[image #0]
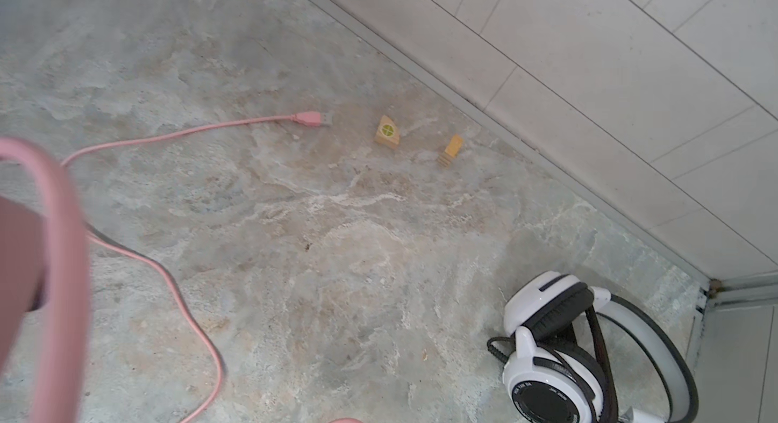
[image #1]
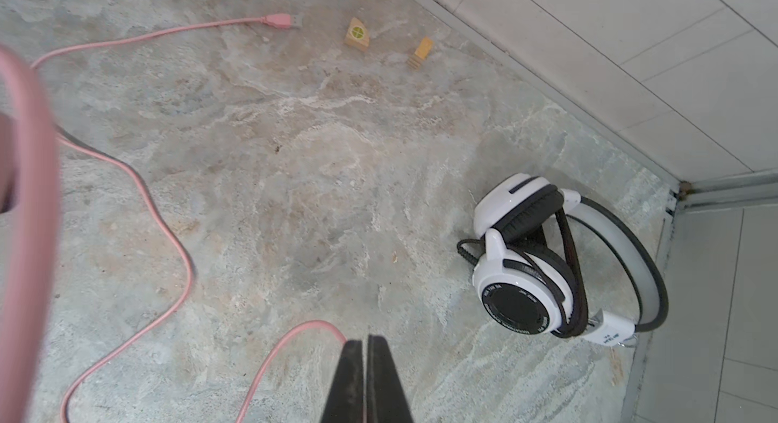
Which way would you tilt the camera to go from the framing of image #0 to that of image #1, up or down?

Down.

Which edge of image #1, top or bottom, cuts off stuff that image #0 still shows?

Top.

